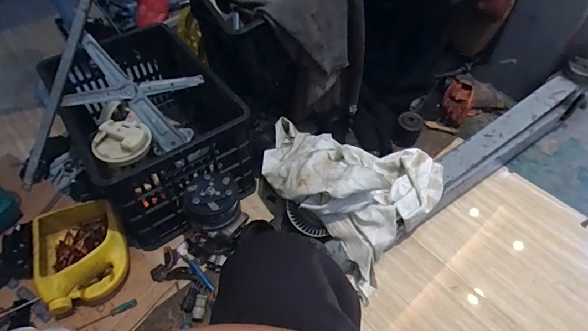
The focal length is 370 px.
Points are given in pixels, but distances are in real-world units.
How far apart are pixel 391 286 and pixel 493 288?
234 mm

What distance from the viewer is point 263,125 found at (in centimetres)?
101.8

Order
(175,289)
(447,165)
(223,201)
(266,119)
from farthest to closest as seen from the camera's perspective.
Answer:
(266,119) > (447,165) > (175,289) > (223,201)

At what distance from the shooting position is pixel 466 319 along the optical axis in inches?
31.70

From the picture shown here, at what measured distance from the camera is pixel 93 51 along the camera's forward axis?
86.0 centimetres

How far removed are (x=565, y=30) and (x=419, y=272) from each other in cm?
81.4

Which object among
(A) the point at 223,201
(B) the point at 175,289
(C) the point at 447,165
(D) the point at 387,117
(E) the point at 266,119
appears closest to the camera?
(A) the point at 223,201

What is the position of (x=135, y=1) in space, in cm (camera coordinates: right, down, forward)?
(-65.2, -67.2, 150.9)

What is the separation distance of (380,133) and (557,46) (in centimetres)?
57.4

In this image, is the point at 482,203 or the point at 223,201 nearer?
the point at 223,201

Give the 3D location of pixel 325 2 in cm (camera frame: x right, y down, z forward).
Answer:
(6.8, -35.7, 80.4)

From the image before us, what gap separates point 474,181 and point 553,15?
21.45 inches

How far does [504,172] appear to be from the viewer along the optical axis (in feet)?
3.497

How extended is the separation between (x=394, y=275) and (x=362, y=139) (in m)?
0.428

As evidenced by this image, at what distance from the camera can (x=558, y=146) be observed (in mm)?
1145

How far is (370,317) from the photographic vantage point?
798 millimetres

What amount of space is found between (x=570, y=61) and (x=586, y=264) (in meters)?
0.592

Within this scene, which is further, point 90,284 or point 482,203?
point 482,203

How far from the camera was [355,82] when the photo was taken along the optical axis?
3.391 feet

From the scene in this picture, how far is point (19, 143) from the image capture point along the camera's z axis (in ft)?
3.680

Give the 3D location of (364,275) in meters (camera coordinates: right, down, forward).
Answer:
(0.156, 0.244, 0.810)

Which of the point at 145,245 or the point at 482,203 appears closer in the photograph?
the point at 145,245

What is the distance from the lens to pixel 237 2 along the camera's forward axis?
3.028 ft
